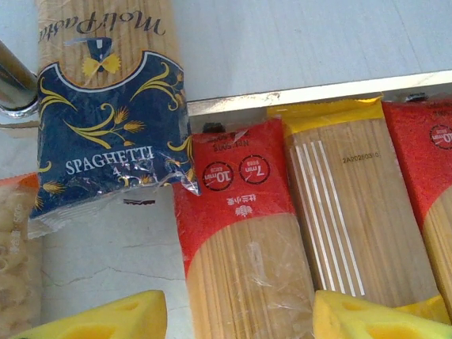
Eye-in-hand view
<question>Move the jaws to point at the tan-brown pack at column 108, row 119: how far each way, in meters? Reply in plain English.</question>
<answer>Correction is 0.061 m to the left and 0.039 m up.</answer>
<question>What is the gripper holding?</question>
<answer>The gripper isn't holding anything.</answer>
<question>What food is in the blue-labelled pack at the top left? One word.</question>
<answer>Spaghetti</answer>
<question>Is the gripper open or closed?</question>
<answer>Open</answer>
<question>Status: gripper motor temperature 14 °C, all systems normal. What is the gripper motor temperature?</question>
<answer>14 °C</answer>
